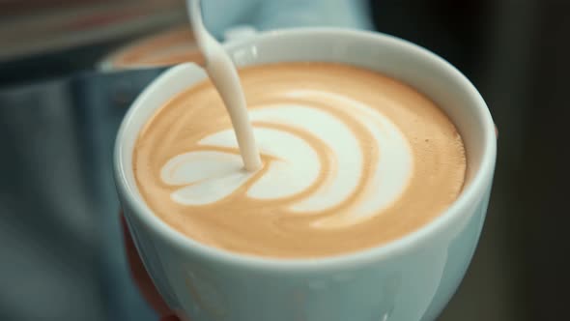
In this picture, how far from the camera is the cup rim?
1: 7 inches
2: 11 inches
2
In this picture, how far from the camera is point (360, 196)?
1: 12 inches
2: 26 inches
1
In this picture, how far from the camera is point (157, 90)?
1: 23 inches
2: 14 inches
2
In this picture, how far from the camera is point (218, 160)?
1: 5 inches
2: 8 inches
3: 13 inches
3
In this picture, how far from the camera is point (122, 161)?
1: 25 inches
2: 13 inches
2
